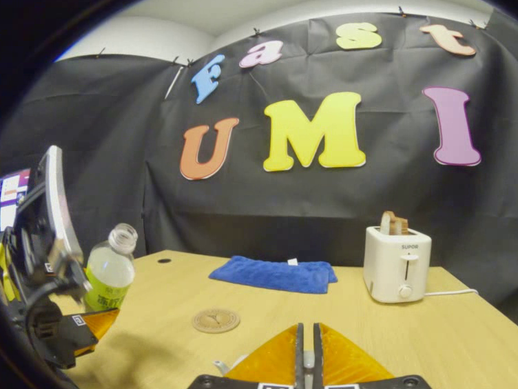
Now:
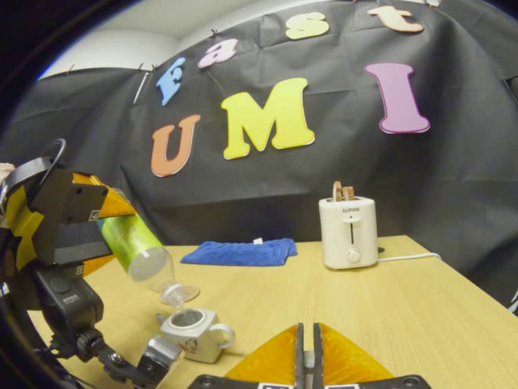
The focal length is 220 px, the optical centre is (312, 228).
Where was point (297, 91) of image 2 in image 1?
[349, 106]
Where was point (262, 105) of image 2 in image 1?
[310, 117]
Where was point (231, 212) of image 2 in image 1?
[266, 228]
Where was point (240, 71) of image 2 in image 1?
[286, 77]
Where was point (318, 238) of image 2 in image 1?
[357, 264]
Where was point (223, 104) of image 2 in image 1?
[267, 110]
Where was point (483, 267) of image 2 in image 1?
[510, 301]
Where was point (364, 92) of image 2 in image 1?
[420, 116]
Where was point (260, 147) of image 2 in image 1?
[305, 162]
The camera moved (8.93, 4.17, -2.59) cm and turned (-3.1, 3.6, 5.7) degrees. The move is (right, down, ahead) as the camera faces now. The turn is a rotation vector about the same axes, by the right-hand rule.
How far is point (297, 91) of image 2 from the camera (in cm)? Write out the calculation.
In image 1: (349, 106)
Lens distortion: too large to triangulate
Estimated depth ≈ 63.4 cm
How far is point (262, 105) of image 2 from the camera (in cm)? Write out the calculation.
In image 1: (310, 117)
Lens distortion: too large to triangulate
Estimated depth ≈ 68.1 cm
